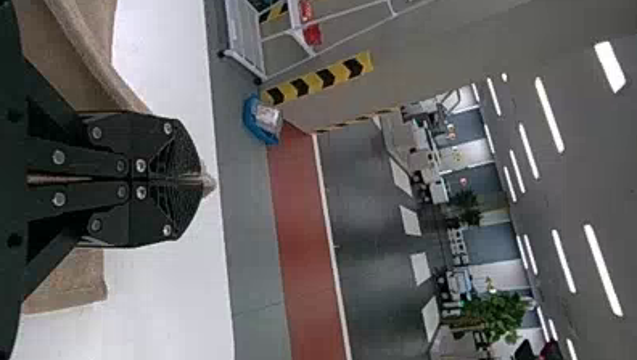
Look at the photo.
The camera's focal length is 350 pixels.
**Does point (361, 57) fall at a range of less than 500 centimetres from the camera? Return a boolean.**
True

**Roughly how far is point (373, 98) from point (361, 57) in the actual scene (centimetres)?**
50.4 centimetres

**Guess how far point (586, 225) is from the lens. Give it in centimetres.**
515.6 centimetres

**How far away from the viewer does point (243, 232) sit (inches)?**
74.3 inches

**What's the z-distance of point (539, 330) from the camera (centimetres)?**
1224.5 centimetres

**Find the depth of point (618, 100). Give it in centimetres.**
334.1 centimetres

